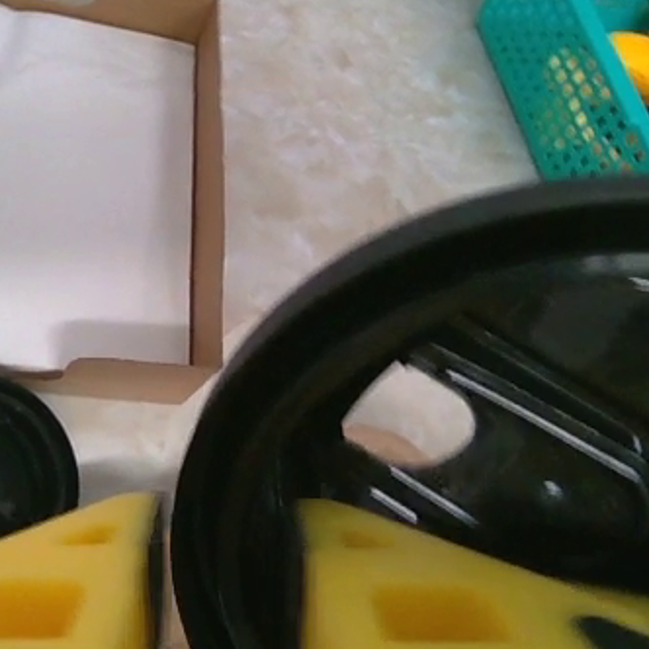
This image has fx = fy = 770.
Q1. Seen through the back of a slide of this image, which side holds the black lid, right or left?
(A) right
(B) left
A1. B

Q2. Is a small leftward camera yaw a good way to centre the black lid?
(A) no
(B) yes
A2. A

